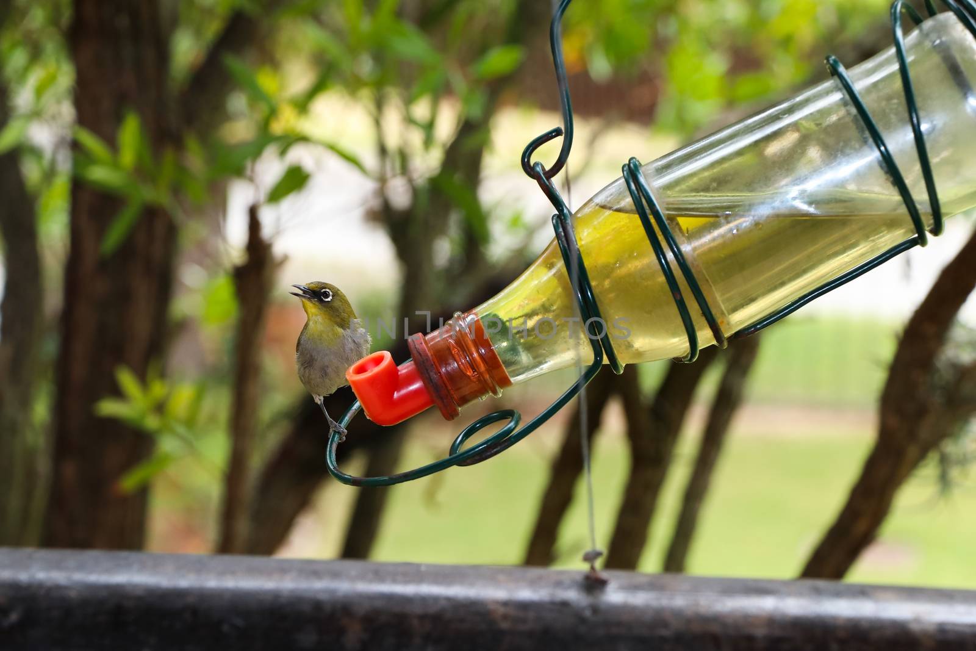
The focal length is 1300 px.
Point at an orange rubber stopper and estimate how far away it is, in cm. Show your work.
Location: (388, 388)
Edge pixels: (351, 366), (423, 410)
Span in pixels = sqrt((423 - 351)^2 + (410 - 366)^2) = 84 px
Actual span ≈ 3.9 cm
Distance from the camera = focal length * actual span / span in pixels = 1300 * 3.9 / 84 = 60.4 cm
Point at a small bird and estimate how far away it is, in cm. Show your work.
Location: (328, 343)
Edge pixels: (324, 282), (330, 432)
Span in pixels = sqrt((330 - 324)^2 + (432 - 282)^2) = 150 px
Actual span ≈ 6.8 cm
Distance from the camera = focal length * actual span / span in pixels = 1300 * 6.8 / 150 = 58.9 cm
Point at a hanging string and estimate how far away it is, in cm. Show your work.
Location: (584, 421)
Edge pixels: (566, 164), (598, 580)
Span in pixels = sqrt((598 - 566)^2 + (580 - 164)^2) = 417 px
Actual span ≈ 21.1 cm
Distance from the camera = focal length * actual span / span in pixels = 1300 * 21.1 / 417 = 65.8 cm
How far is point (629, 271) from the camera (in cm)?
65.5
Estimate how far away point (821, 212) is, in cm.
67.0
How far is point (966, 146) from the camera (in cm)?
66.9
